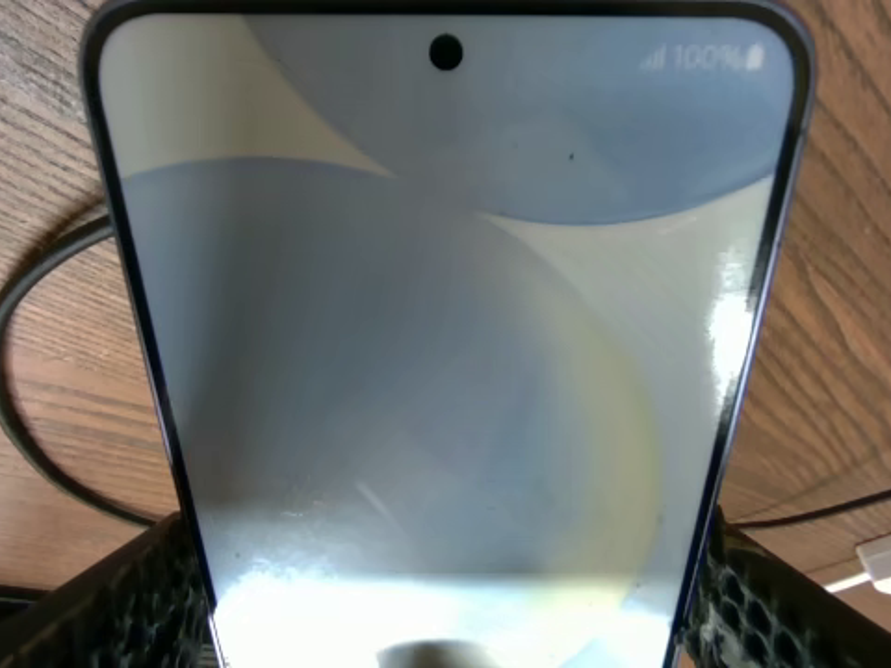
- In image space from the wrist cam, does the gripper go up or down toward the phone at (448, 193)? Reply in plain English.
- Shift up.
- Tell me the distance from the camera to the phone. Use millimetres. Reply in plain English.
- Somewhere near 65 mm.
